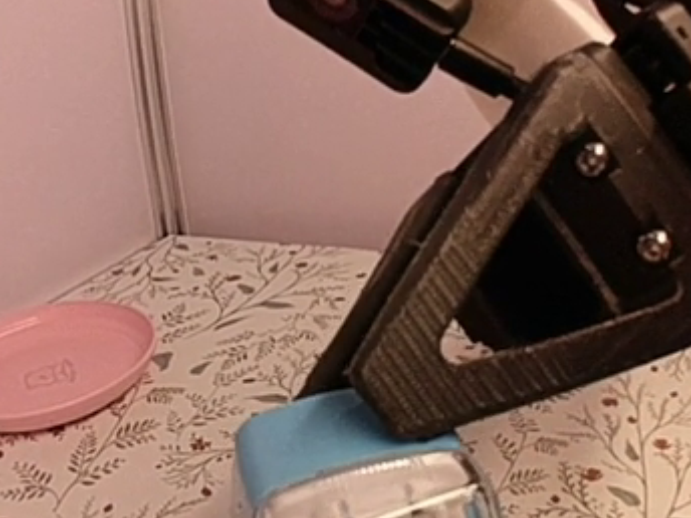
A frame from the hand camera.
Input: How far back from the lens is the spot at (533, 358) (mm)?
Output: Roughly 117mm from the viewpoint.
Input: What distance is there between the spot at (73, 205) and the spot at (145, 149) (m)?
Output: About 0.147m apart.
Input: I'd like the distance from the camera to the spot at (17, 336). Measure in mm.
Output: The spot at (17, 336) sits about 572mm away.
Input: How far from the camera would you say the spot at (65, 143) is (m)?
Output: I'd estimate 0.723m.
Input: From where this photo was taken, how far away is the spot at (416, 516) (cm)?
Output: That's 10.4cm.
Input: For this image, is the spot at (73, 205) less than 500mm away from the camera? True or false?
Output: false
